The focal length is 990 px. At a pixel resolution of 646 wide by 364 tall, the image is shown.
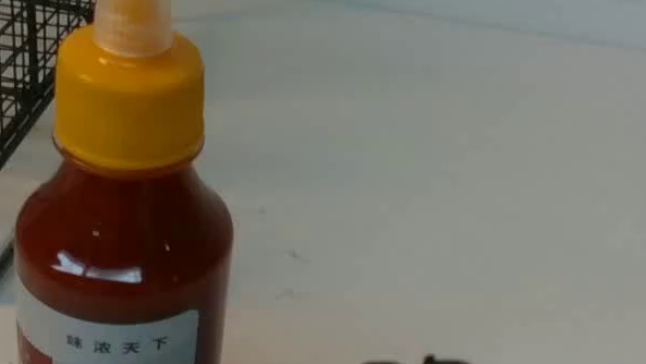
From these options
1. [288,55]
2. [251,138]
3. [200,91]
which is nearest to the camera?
[200,91]

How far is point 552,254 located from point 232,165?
144 millimetres

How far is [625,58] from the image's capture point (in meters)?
0.574

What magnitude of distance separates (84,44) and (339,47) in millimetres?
342

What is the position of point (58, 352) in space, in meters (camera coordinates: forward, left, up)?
(0.229, 0.060, -0.039)

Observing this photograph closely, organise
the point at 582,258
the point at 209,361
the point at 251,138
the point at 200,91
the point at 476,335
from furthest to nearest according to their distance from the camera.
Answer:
the point at 251,138 → the point at 582,258 → the point at 476,335 → the point at 209,361 → the point at 200,91

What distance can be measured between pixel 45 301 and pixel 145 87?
55mm

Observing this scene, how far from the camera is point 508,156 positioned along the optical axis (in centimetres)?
47.0

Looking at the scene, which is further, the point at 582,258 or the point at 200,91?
the point at 582,258

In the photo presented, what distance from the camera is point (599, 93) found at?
1.751 ft

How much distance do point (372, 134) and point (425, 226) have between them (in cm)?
7.3

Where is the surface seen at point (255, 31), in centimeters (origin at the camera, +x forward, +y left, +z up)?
(55.0, 3.7, 8.4)

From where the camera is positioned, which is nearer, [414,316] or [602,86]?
[414,316]

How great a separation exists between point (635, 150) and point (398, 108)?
0.398ft

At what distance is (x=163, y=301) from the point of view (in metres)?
0.222

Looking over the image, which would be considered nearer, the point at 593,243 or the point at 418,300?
the point at 418,300

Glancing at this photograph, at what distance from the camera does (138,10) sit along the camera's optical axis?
20.3cm

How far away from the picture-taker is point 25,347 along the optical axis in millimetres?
239

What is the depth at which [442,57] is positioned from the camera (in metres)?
0.548

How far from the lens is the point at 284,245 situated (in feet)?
1.298

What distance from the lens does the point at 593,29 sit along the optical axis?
0.578 metres

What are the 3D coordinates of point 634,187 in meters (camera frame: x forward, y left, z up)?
(0.460, -0.147, -0.003)
